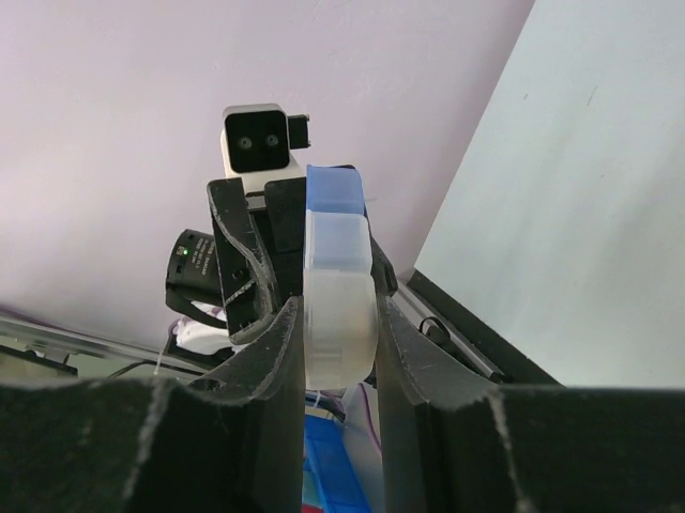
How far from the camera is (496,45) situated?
75.9 centimetres

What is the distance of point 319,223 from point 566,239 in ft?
1.33

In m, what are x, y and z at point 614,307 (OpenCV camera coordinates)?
(0.252, 0.045, 0.390)

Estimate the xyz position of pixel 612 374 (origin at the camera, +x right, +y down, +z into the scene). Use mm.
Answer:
(238, 103, 370)

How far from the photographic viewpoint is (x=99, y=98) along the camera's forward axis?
64.7 centimetres

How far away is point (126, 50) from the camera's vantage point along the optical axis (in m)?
0.64

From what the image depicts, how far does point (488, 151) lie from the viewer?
2.225ft

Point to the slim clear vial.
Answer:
(340,310)

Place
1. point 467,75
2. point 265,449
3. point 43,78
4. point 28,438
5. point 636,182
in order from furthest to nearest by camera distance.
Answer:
1. point 467,75
2. point 43,78
3. point 636,182
4. point 265,449
5. point 28,438

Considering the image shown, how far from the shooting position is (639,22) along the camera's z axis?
1.558 feet

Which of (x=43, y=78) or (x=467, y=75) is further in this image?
(x=467, y=75)

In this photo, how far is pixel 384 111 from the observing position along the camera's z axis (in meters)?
0.75

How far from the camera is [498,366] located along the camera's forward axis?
517mm

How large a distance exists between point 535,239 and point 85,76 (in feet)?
2.29

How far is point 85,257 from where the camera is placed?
706 millimetres

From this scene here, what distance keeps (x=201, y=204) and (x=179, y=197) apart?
1.52 inches

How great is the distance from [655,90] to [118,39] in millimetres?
717

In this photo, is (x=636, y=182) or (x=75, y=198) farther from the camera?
(x=75, y=198)
